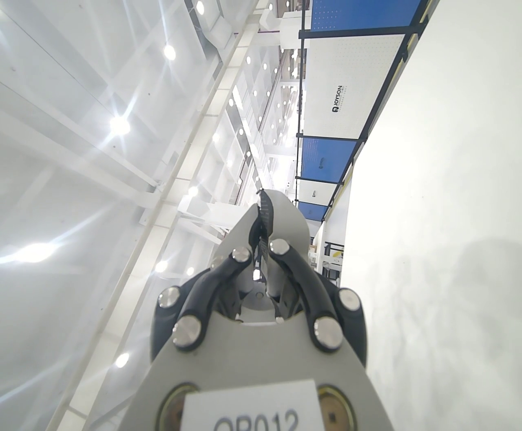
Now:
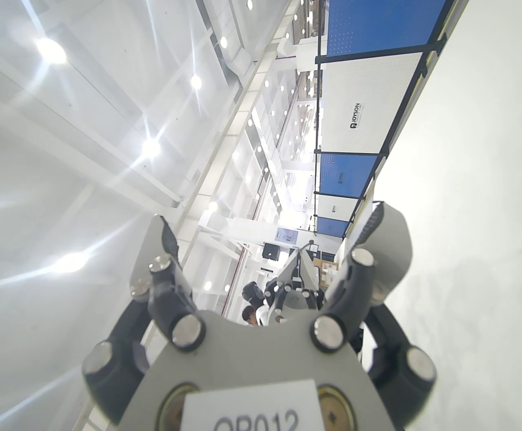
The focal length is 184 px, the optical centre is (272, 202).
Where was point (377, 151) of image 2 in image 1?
[357, 136]
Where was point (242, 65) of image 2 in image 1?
[222, 36]
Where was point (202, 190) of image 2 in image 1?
[181, 174]
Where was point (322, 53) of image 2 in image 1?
[306, 27]
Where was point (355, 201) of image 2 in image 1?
[334, 186]
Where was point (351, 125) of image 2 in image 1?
[333, 109]
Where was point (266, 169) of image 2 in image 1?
[249, 153]
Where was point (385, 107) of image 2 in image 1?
[367, 91]
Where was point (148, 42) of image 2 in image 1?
[110, 2]
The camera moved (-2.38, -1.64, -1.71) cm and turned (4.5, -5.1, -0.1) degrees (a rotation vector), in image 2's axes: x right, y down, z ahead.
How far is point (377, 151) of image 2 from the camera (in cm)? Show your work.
In image 1: (357, 136)
Lens distortion: small
Without the rotation = (357, 136) rotated by (-4.5, 5.1, 0.1) degrees = (375, 149)
Parallax in x = 375 - 377 = -2 px, too small to triangulate
Estimated depth ≈ 274.3 cm
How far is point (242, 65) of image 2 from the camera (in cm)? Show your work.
In image 1: (222, 36)
Lens distortion: small
Without the rotation = (222, 36) rotated by (-4.5, 5.1, 0.1) degrees = (242, 63)
Parallax in y = 63 - 65 = -2 px, too small to triangulate
Estimated depth ≈ 448.4 cm
